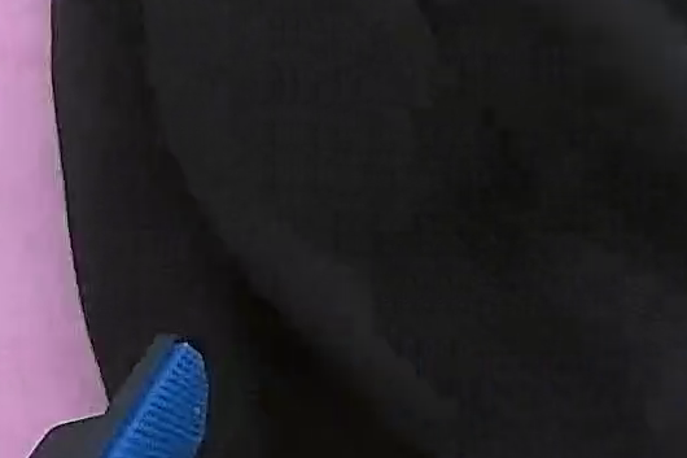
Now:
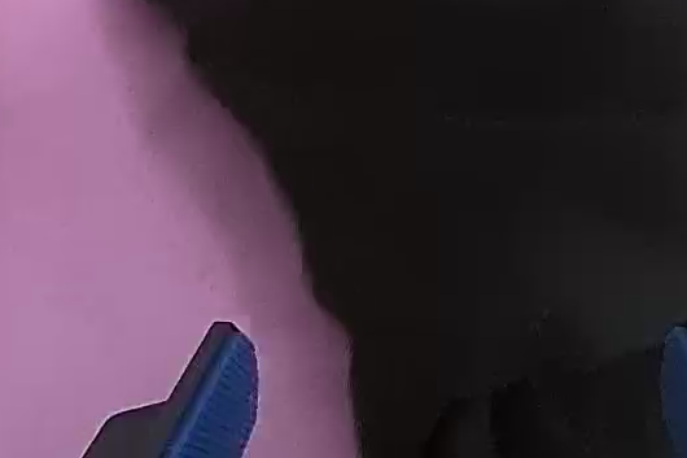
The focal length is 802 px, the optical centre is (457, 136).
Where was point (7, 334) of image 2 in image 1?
out of view
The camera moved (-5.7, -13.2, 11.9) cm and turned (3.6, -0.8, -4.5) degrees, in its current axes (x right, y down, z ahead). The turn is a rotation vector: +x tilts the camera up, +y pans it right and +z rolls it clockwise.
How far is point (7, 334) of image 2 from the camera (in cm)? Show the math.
Same point in image 1: out of view, so can't triangulate
Depth: about 15.1 cm
